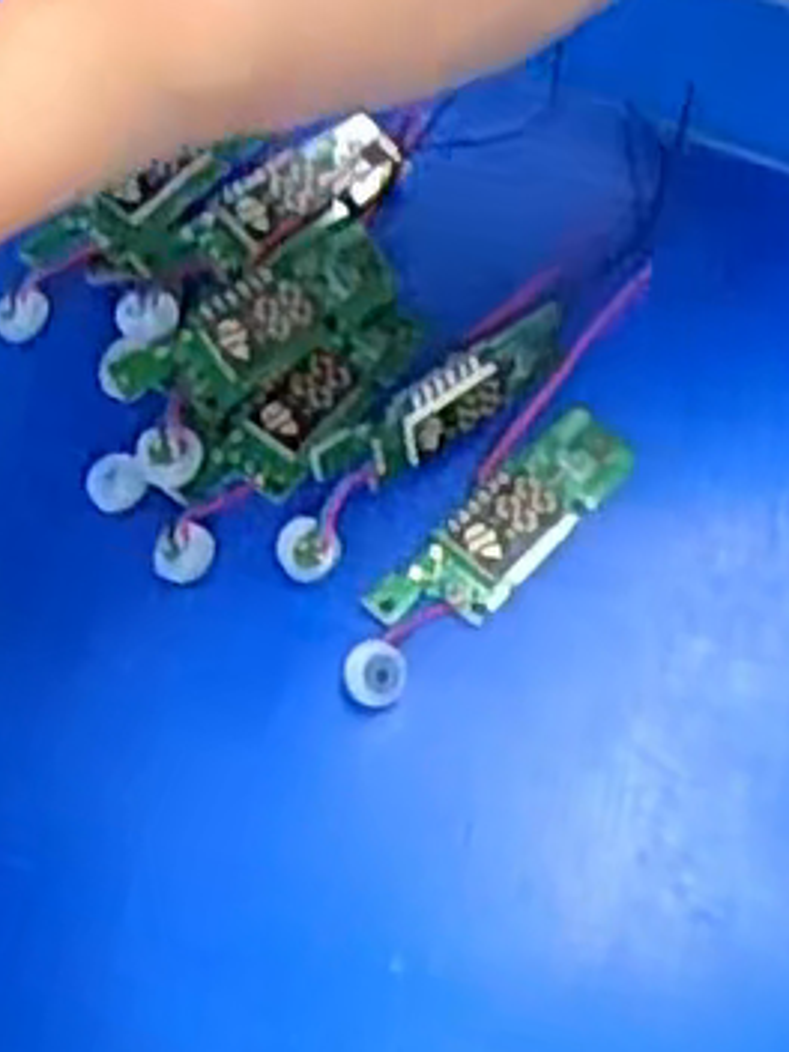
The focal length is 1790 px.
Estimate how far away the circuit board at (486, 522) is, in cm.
24.0
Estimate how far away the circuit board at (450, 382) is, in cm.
23.8
